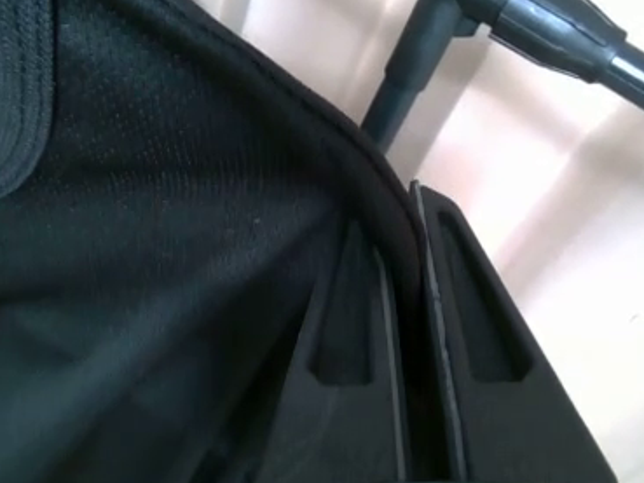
pixel <480, 138> observed depth: 0.492 m
viewer distance to pixel <620, 318>: 0.521 m
estimated depth of pixel <616, 178>: 0.457 m
measured distance pixel <616, 178> to pixel <489, 136>: 0.112 m
pixel <489, 136> distance from lens: 0.488 m
estimated depth of pixel <587, 257>: 0.508 m
